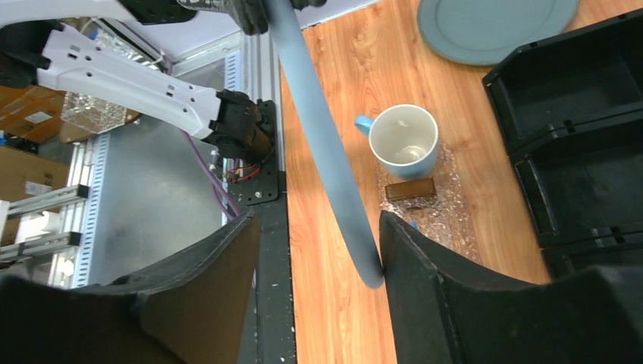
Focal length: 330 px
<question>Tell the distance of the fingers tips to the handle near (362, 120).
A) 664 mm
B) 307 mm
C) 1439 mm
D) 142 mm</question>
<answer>B)</answer>
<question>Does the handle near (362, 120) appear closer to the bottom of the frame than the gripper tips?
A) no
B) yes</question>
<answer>A)</answer>
